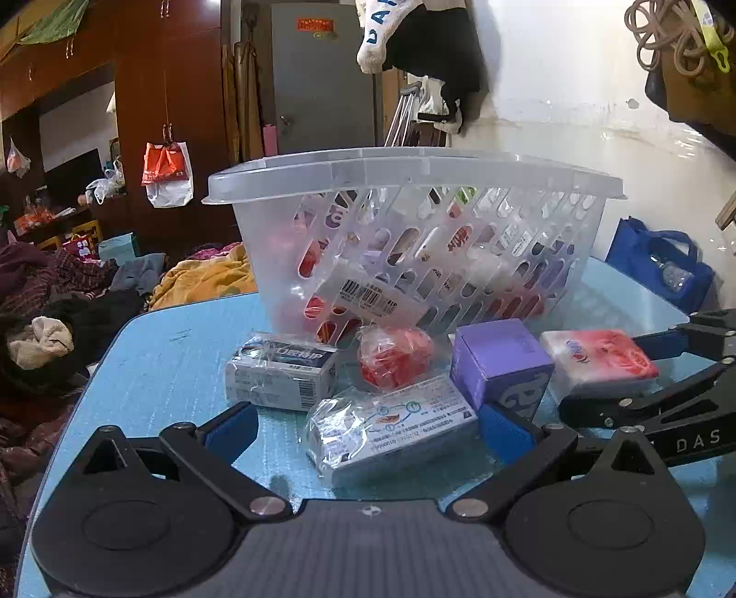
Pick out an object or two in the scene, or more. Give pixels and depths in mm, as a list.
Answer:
- worktop [175,368]: 229 mm
- basket [414,184]: 157 mm

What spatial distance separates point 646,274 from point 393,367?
0.608 metres

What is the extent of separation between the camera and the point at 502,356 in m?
0.148

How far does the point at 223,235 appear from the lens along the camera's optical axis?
2.126 metres

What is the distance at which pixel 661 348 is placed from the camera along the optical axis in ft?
0.566

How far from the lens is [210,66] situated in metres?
1.520

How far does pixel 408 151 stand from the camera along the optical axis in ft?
1.003

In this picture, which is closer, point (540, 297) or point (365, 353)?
point (365, 353)

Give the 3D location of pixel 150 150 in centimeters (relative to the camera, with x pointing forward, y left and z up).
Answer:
(164.5, 138.8, 112.5)

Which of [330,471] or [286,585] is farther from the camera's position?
[330,471]

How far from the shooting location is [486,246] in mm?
193

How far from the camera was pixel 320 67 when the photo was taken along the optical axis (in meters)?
1.951

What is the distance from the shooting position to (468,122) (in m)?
1.176

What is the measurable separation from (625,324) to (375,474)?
262 mm

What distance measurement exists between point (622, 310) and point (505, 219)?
7.68 inches

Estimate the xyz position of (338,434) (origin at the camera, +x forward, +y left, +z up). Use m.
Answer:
(0.137, 0.012, -0.044)

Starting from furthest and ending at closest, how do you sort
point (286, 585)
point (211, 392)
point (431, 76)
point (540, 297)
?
point (431, 76) → point (540, 297) → point (211, 392) → point (286, 585)

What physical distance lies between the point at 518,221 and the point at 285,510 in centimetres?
19.3
